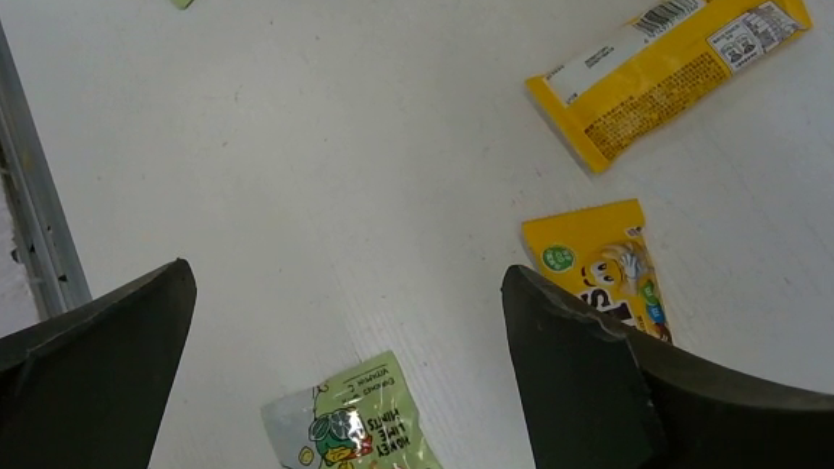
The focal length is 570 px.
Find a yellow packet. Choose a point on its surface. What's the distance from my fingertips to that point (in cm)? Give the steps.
Where the fingertips would meet: at (347, 278), depth ~ 14.9 cm
Yellow packet: at (736, 10), depth ~ 28.7 cm
Ahead = object depth - fingertip depth = 28.7 - 14.9 = 13.8 cm
Right of the fingertips ~ 19.3 cm
Down from the fingertips ~ -12.2 cm
Straight-line distance = sqrt(ahead**2 + right**2 + down**2) = sqrt(13.8**2 + 19.3**2 + (-12.2)**2) = 26.7 cm
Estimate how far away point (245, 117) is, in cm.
38.0
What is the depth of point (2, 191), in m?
0.425
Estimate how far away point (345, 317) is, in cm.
33.8
